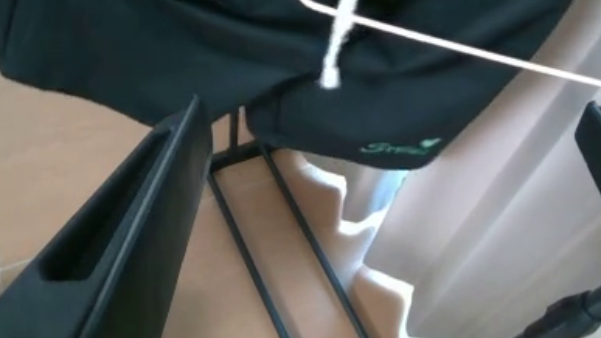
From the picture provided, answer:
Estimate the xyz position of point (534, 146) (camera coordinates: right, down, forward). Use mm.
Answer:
(300, -29, 612)

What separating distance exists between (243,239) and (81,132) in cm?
52.2

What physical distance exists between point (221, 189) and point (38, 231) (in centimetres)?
42.6

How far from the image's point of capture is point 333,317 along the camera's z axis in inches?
47.31

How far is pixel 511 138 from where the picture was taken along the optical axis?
70.0cm

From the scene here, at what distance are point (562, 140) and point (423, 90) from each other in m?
0.179

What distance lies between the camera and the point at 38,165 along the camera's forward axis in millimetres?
1316

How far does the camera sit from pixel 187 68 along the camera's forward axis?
565 mm

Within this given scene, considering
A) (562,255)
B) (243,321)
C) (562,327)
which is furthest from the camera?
(243,321)

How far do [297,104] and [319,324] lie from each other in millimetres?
746

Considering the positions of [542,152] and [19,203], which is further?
[19,203]

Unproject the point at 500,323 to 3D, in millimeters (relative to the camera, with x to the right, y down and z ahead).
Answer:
(367, 284, 893)

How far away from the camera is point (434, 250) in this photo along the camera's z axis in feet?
3.443

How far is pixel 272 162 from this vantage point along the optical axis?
140.9 cm

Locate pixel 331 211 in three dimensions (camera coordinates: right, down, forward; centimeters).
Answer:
(8.4, 11.3, 134.9)

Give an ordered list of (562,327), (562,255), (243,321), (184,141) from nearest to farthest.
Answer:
(184,141) → (562,327) → (562,255) → (243,321)

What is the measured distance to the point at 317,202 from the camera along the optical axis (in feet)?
4.460

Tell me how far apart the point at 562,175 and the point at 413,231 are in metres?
0.479

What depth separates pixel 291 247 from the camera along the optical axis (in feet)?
4.219

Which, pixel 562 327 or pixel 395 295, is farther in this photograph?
pixel 395 295

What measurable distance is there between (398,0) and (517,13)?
4.24 inches

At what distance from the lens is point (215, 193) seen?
4.407ft
